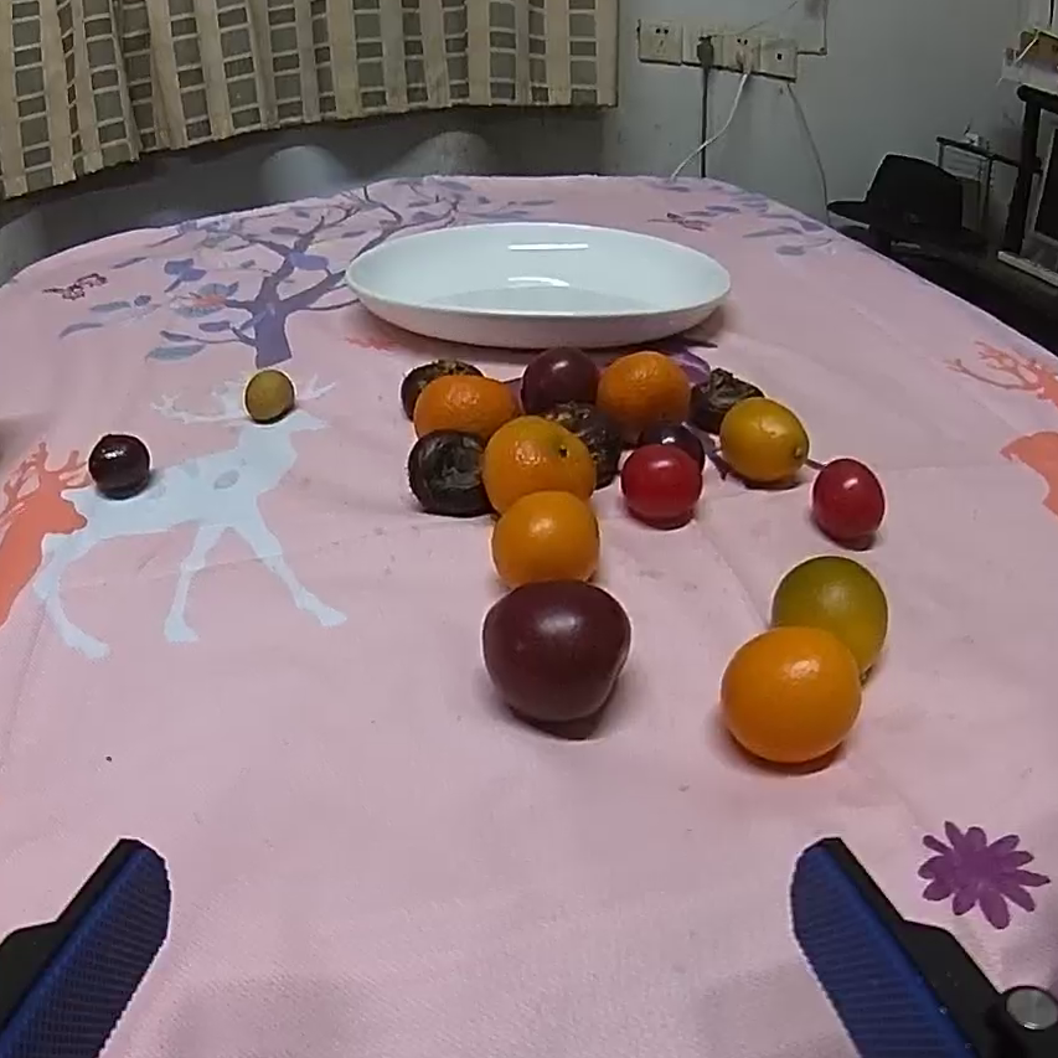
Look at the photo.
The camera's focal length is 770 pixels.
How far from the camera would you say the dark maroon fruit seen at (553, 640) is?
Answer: From the lens, the dark maroon fruit seen at (553, 640) is about 20.0 centimetres away.
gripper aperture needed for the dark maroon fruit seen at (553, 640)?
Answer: The breadth of the dark maroon fruit seen at (553, 640) is about 3.9 centimetres.
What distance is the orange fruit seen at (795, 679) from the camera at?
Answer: The camera is separated from the orange fruit seen at (795, 679) by 18.4 centimetres.
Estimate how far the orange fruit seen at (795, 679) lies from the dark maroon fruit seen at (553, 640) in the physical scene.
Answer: Taking depth into account, the dark maroon fruit seen at (553, 640) and the orange fruit seen at (795, 679) are 6.4 centimetres apart.
